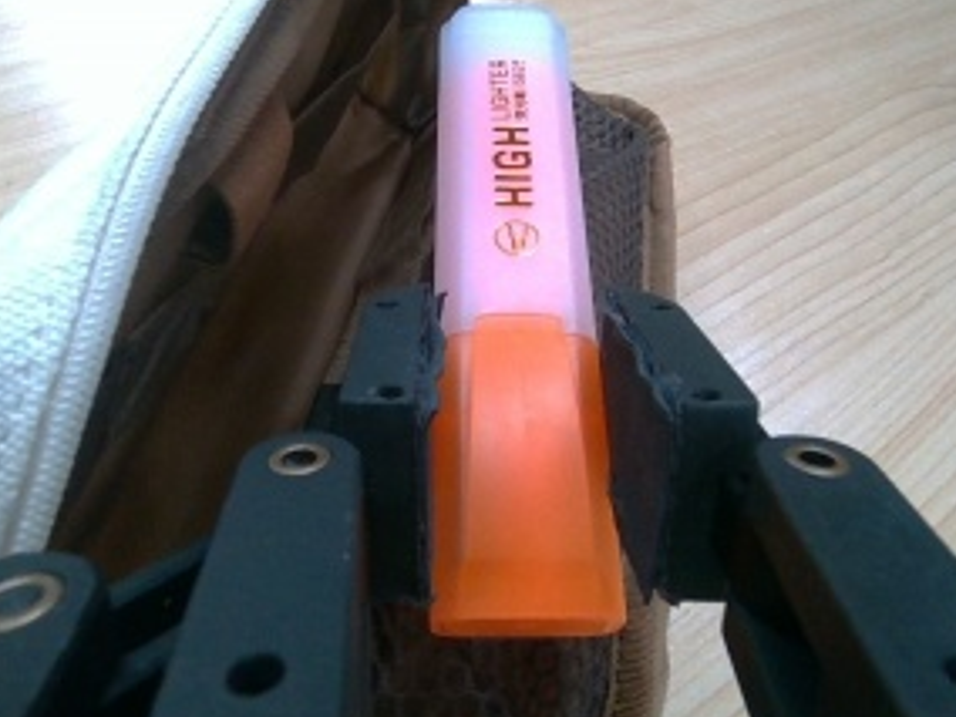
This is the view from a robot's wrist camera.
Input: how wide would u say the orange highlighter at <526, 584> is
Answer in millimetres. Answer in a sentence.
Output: Measured across, the orange highlighter at <526, 584> comes to 20 millimetres.
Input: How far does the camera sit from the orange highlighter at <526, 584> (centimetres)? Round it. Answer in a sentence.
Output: The orange highlighter at <526, 584> lies at roughly 8 centimetres from the camera.
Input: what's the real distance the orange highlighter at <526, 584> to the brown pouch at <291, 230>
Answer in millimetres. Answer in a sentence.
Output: Measured in 3D, the distance from the orange highlighter at <526, 584> to the brown pouch at <291, 230> is 170 millimetres.
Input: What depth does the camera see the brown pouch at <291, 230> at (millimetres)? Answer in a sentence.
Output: The range from the camera to the brown pouch at <291, 230> is 223 millimetres.
